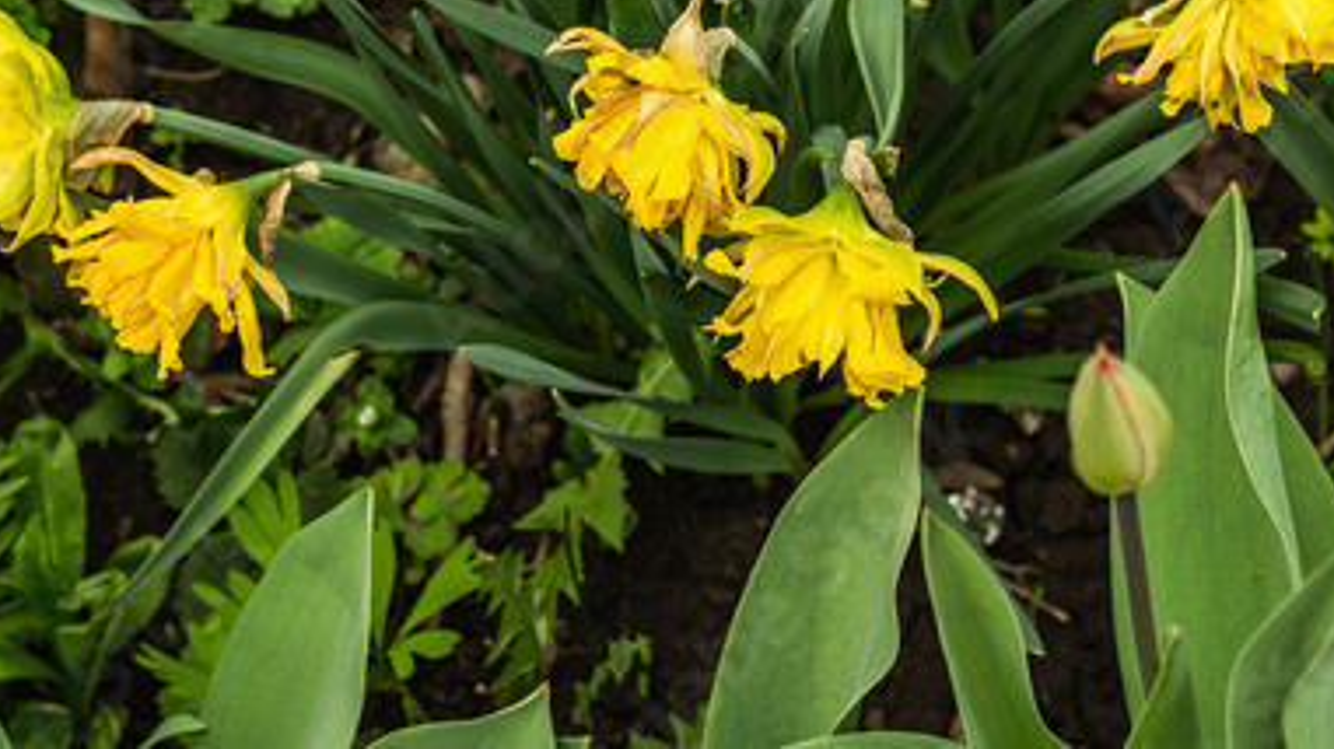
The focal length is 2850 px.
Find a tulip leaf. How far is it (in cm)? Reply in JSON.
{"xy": [1213, 456], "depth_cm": 70.0}
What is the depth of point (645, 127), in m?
0.677
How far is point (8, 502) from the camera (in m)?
0.873
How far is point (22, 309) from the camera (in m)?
0.933
